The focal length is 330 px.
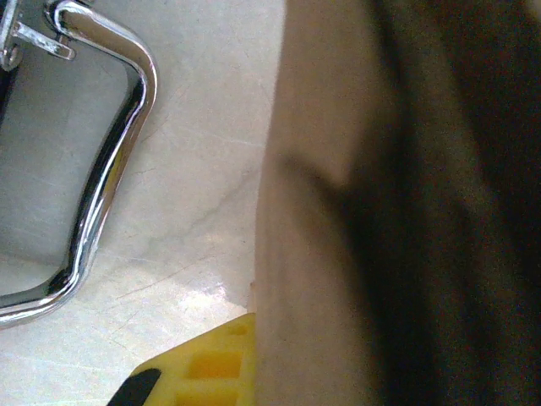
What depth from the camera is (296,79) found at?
12.8cm

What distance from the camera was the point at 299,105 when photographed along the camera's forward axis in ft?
0.433

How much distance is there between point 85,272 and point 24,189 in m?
0.037

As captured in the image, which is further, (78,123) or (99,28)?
(78,123)

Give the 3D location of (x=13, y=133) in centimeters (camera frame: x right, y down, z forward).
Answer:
(-8.3, -2.3, 10.9)

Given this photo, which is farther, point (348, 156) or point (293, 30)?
point (348, 156)

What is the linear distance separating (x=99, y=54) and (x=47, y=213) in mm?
60

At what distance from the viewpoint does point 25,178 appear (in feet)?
0.376

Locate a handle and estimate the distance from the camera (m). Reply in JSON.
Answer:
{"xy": [110, 161], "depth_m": 0.111}

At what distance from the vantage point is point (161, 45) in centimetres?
11.2

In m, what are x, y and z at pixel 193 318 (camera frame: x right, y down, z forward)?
(-0.033, 0.053, 0.152)

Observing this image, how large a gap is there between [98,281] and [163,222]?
37 mm

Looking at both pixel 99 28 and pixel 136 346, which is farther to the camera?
pixel 136 346

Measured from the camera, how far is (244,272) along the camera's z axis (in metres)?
0.150

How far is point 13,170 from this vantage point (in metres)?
0.113

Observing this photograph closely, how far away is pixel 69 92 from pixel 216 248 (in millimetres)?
79

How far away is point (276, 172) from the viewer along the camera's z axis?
138mm

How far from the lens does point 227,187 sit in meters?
0.135
